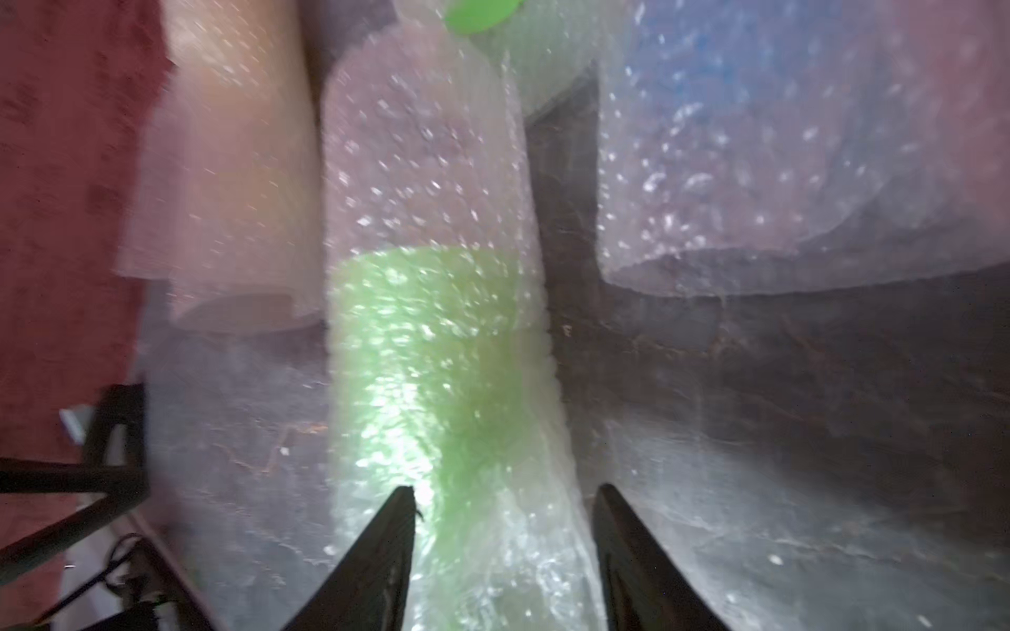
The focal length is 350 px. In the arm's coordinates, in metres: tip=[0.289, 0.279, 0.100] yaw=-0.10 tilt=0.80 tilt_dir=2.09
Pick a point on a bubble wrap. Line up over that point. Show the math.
Bubble wrap: pixel (429, 393)
Spot straight below the gripper: (590, 453)
Error right in the image ≈ -0.038 m
Error up in the image ≈ 0.028 m
Image right, in the arm's axes = (cos(yaw), sin(yaw)) = (cos(-0.10), sin(-0.10)) = (0.995, -0.100)
Image up, in the arm's axes = (-sin(yaw), cos(yaw)) = (0.100, 0.995)
Move = error right × image right + error up × image up = -0.038 × (0.995, -0.100) + 0.028 × (0.100, 0.995) = (-0.035, 0.032) m
Goal = tip + move = (0.289, 0.279) + (-0.035, 0.032) = (0.254, 0.311) m
Length of the move = √((-0.035)² + 0.032²) = 0.047 m
Lined up before moving (within 0.02 m)? 0.047 ≥ 0.02, so no
